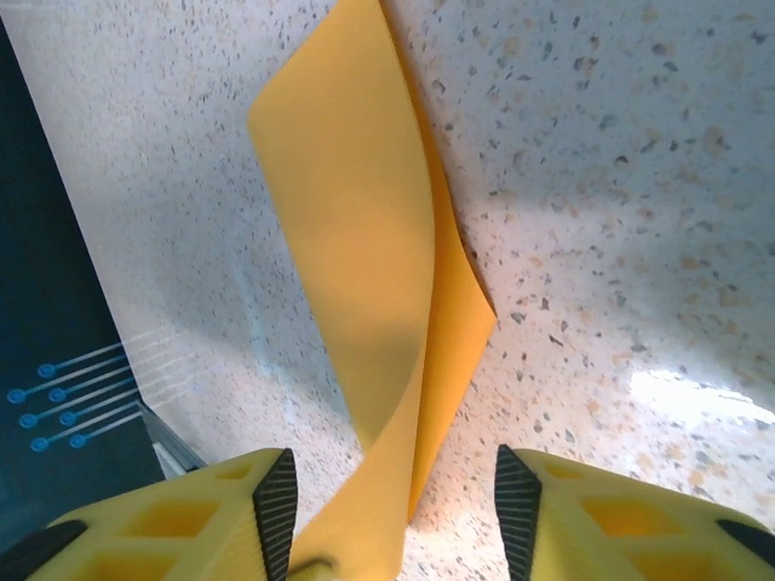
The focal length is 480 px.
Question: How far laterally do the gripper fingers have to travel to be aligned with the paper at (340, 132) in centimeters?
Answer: left 1.8 cm

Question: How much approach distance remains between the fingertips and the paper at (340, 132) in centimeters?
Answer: around 9.7 cm

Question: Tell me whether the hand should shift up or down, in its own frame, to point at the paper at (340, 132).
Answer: up

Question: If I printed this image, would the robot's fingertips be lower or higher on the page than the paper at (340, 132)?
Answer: lower

